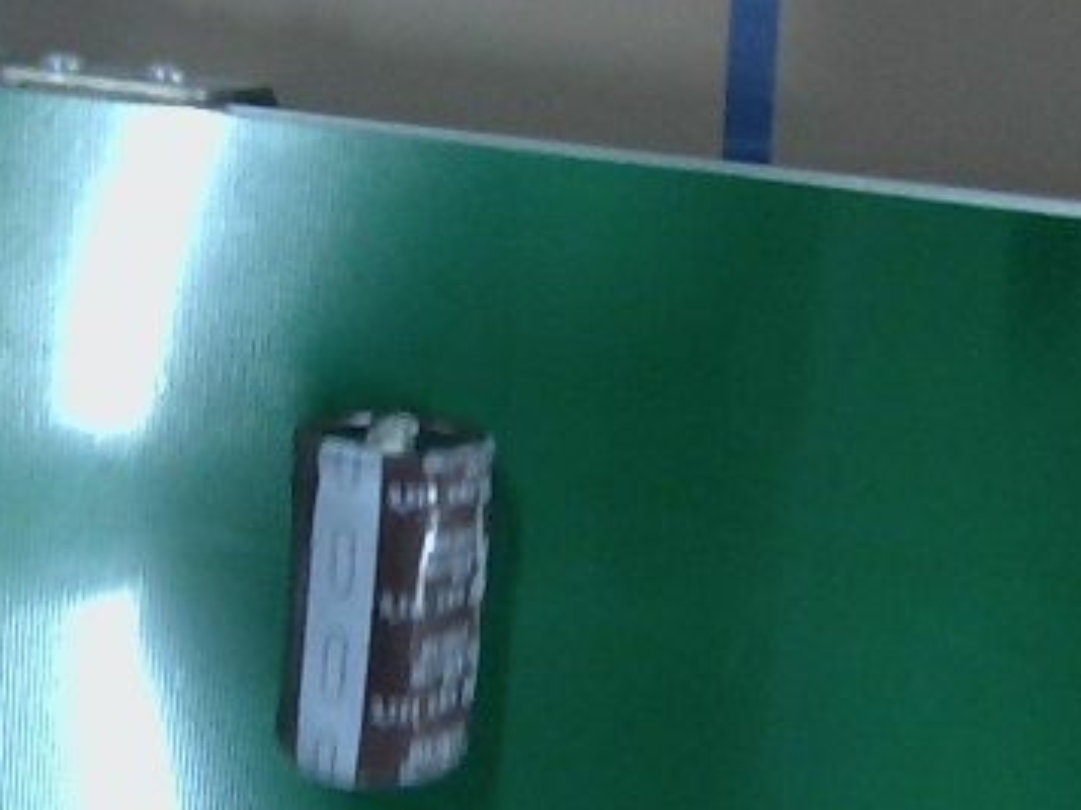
> Does the capacitor stretch wider than 0.069 meters? (Y/N)
N
> How long is the capacitor physically? Report lengths in meters. Answer in a sentence.
The length of the capacitor is about 0.06 meters.
